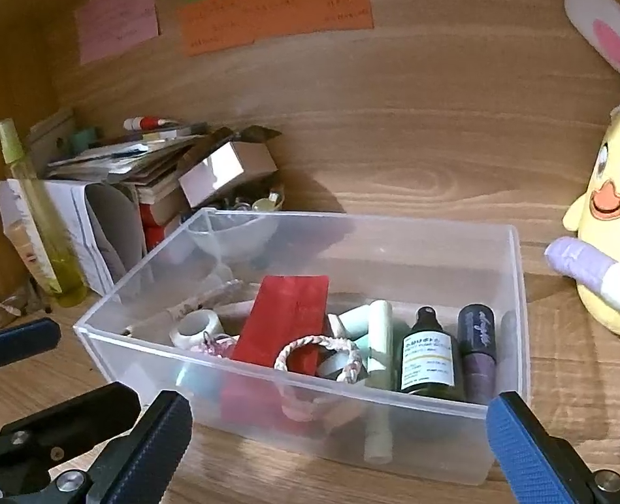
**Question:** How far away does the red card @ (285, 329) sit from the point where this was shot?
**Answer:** 268 mm

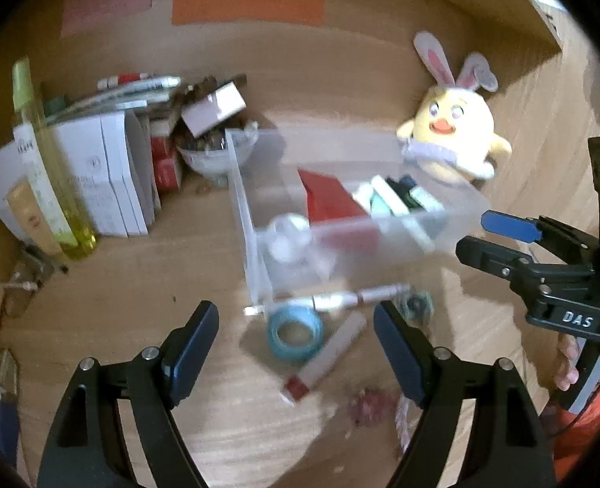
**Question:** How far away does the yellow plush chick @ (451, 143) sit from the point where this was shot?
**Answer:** 301 mm

